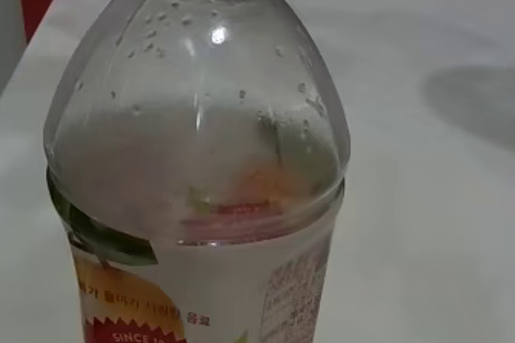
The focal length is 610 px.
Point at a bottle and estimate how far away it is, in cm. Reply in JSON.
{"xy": [199, 162], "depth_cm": 10.5}
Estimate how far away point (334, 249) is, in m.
0.35
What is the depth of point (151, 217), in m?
0.11
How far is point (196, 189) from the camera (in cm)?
10.6
